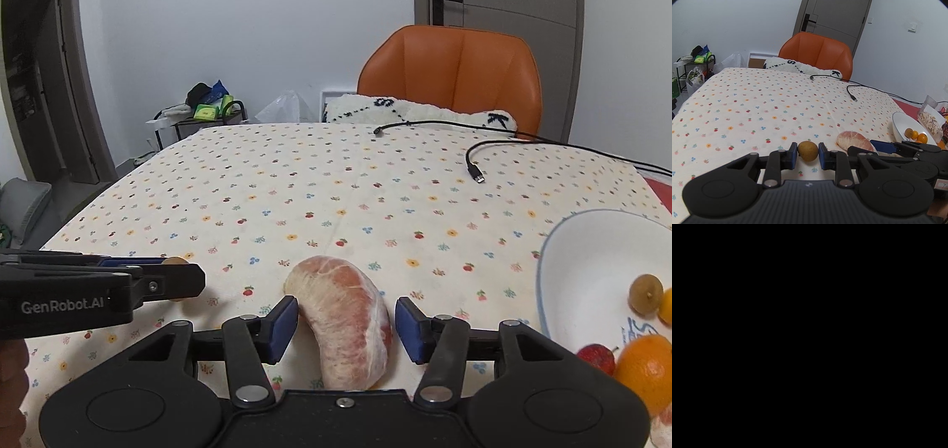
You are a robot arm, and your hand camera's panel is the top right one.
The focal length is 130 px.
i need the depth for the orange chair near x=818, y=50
About 78.1 cm
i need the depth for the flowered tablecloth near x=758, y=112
About 22.6 cm
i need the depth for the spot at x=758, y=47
About 134.5 cm
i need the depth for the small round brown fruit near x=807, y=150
About 14.6 cm
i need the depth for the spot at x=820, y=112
About 27.3 cm
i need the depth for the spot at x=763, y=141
About 17.8 cm
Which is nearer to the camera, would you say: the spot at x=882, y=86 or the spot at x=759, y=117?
The spot at x=759, y=117
